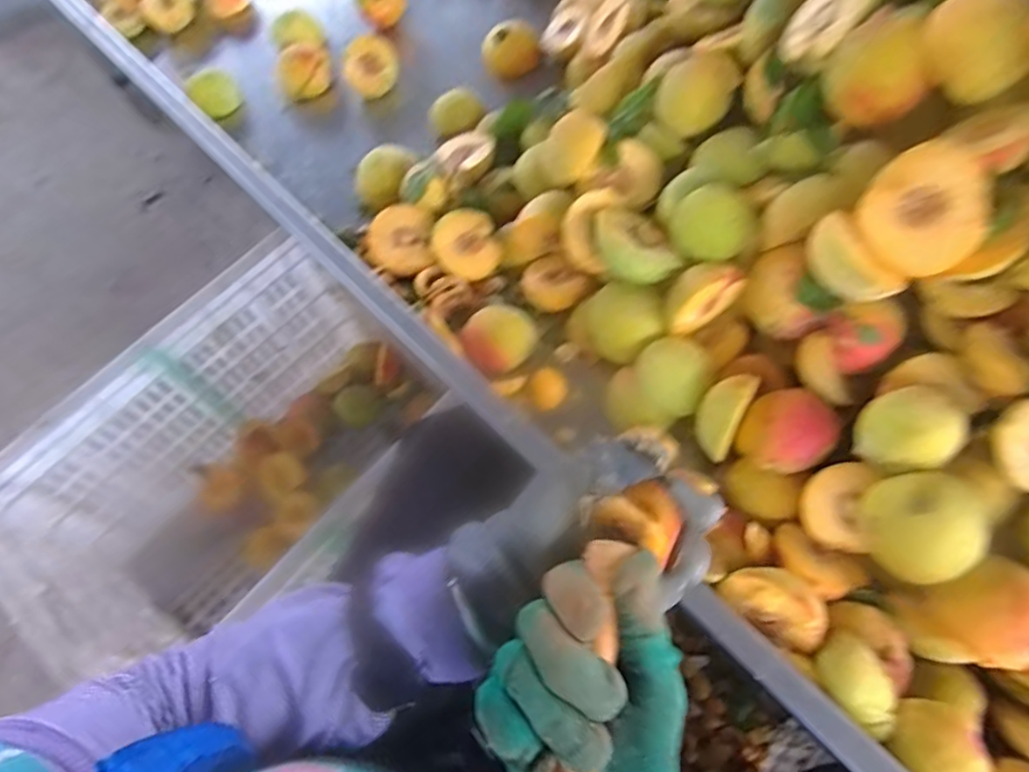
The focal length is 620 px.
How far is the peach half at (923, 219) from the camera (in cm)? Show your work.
Edge pixels: (853, 210), (992, 210)
Real size: about 8.6 cm
Size in pixels = 992 - 853 = 139 px
Depth = focal length * real size / size in pixels = 620 * 8.6 / 139 = 38.4 cm
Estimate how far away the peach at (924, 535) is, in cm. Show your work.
Edge pixels: (856, 528), (993, 528)
Real size: about 8.7 cm
Size in pixels = 993 - 856 = 137 px
Depth = focal length * real size / size in pixels = 620 * 8.7 / 137 = 39.4 cm
